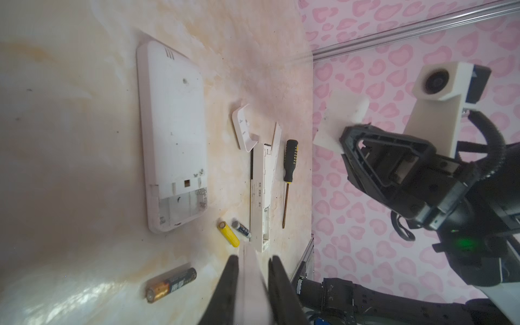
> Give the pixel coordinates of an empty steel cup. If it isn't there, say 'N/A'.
N/A
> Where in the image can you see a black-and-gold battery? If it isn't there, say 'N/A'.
(171, 285)
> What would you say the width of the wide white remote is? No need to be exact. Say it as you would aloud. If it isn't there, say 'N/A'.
five centimetres
